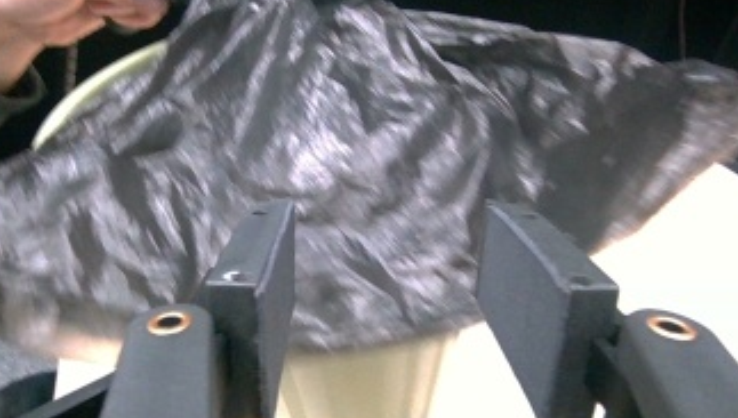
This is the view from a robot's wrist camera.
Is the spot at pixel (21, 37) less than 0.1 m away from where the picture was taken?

No.

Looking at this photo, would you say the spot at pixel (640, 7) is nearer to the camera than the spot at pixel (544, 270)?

No.

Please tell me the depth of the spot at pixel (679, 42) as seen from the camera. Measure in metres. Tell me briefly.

The spot at pixel (679, 42) has a depth from the camera of 1.478 m.

